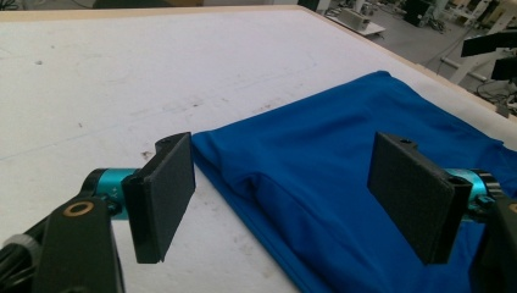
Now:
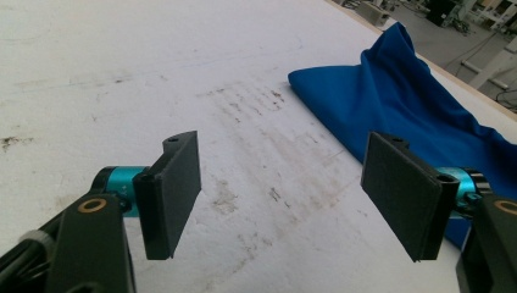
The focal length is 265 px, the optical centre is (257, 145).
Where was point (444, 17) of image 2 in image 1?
[420, 18]
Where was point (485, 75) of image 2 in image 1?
[465, 69]
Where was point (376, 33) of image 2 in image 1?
[368, 45]
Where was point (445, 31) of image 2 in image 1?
[423, 30]
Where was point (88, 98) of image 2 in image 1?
[181, 120]
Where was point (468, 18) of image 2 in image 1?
[443, 17]
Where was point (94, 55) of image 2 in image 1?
[170, 86]
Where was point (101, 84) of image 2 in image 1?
[185, 109]
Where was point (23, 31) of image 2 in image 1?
[115, 72]
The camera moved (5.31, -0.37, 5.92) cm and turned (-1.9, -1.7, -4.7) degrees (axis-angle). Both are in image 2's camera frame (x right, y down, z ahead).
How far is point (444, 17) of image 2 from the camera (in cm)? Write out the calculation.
Same point in image 1: (420, 18)
Lens distortion: small
Without the rotation = (420, 18) rotated by (1.9, 1.7, 4.7) degrees = (444, 19)
Disparity in y = 19 − 17 = 2 px, too small to triangulate
Depth ≈ 365.9 cm
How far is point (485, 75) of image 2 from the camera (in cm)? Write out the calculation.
Same point in image 1: (465, 69)
Lens distortion: small
Without the rotation = (465, 69) rotated by (1.9, 1.7, 4.7) degrees = (486, 76)
Disparity in x = 486 − 485 = 1 px, too small to triangulate
Depth ≈ 236.8 cm
